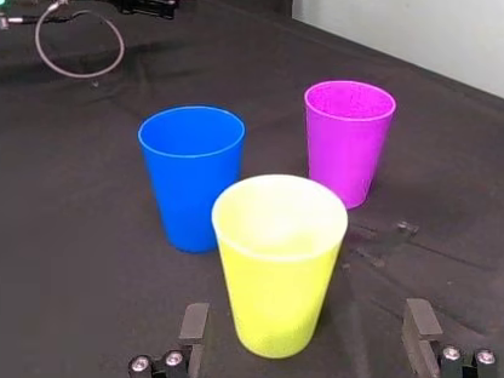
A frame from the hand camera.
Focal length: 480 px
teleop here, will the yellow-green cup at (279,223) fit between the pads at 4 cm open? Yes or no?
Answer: No
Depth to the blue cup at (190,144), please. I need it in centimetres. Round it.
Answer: 33
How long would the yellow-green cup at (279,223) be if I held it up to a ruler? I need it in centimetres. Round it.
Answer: 9
